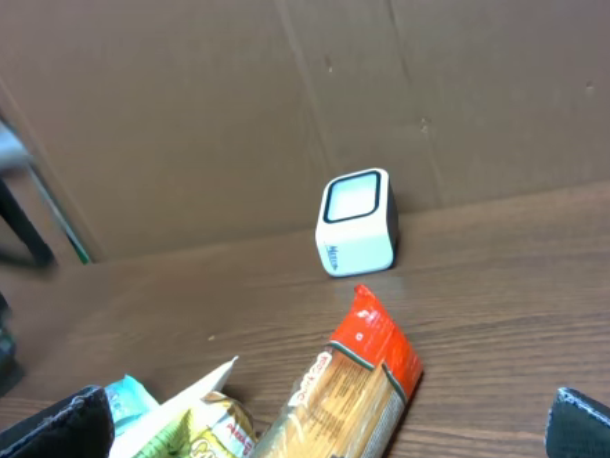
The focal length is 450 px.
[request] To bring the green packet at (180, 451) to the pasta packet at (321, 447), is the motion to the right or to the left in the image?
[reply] right
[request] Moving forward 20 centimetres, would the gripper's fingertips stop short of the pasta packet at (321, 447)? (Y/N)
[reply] N
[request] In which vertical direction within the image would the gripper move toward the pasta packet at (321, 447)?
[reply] down
